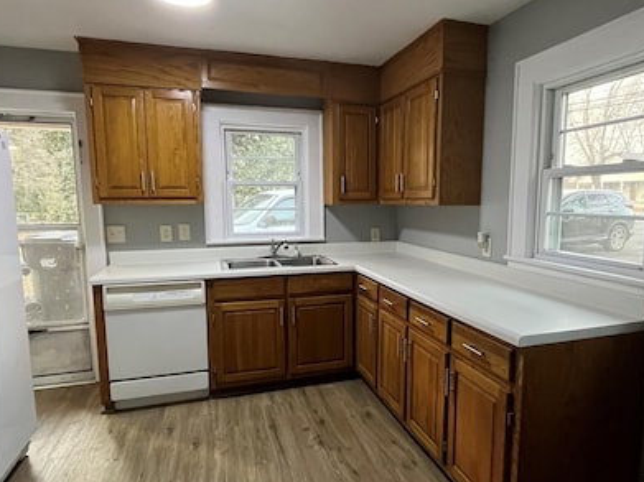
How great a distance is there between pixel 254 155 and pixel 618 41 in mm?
2509

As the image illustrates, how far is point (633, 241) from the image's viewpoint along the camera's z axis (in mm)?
1811

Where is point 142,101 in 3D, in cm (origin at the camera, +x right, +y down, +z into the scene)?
(-118, -92, 306)

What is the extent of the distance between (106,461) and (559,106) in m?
2.96

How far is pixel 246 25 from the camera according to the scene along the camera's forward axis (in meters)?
2.69

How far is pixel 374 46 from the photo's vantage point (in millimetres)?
3031

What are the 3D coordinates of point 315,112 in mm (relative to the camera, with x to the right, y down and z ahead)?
(-41, -1028, 3638)

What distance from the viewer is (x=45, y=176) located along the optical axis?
10.7ft

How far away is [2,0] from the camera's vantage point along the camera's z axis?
7.91ft

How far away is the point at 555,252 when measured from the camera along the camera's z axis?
7.27 feet

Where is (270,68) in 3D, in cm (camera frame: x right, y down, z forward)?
(-36, -124, 327)

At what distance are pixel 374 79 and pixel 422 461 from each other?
2.70 meters

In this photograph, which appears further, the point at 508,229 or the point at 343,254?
the point at 343,254

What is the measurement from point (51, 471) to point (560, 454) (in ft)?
7.86

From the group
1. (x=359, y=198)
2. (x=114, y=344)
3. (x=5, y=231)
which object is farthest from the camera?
(x=359, y=198)

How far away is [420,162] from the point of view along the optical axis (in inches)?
113

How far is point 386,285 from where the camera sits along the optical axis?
2649mm

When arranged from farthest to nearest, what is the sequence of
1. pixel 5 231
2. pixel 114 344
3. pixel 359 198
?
1. pixel 359 198
2. pixel 114 344
3. pixel 5 231

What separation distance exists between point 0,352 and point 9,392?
21 centimetres

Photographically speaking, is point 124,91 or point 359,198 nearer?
point 124,91

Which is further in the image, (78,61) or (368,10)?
(78,61)

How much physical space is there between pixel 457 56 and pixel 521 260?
48.3 inches

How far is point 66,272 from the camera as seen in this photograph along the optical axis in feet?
11.0
